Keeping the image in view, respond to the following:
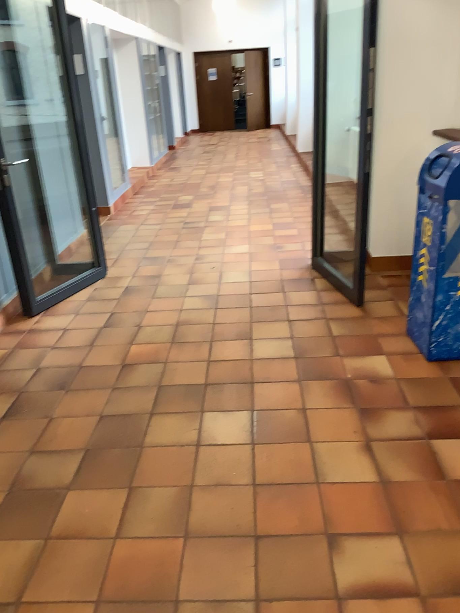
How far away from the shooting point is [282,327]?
3342 mm

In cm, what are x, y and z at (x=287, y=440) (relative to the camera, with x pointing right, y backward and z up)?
(25, -233, -58)

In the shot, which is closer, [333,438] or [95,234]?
[333,438]

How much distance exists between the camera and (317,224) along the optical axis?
413cm

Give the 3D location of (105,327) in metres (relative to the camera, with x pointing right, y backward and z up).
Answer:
(-0.81, -3.50, -0.14)

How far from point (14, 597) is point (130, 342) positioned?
5.66ft

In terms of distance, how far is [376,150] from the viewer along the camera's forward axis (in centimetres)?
372

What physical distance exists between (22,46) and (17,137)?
0.90m

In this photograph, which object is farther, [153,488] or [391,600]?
[153,488]

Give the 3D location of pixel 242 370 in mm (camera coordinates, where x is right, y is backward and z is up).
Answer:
(65, -2890, -343)

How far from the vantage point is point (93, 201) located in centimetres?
431

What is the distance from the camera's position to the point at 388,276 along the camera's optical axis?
399 centimetres

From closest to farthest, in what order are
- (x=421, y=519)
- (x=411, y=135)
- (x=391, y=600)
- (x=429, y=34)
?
(x=391, y=600) → (x=421, y=519) → (x=429, y=34) → (x=411, y=135)

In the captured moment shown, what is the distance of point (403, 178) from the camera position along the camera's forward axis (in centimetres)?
397

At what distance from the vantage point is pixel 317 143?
4.04 metres

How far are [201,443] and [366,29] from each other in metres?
2.37

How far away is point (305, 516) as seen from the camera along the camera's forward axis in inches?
75.5

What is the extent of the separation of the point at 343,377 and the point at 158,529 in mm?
1271

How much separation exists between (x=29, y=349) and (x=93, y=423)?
0.97 meters

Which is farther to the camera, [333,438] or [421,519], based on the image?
[333,438]

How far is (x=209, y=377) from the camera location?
2.84 metres

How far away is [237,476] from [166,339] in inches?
51.1

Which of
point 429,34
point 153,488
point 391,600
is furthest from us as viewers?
point 429,34
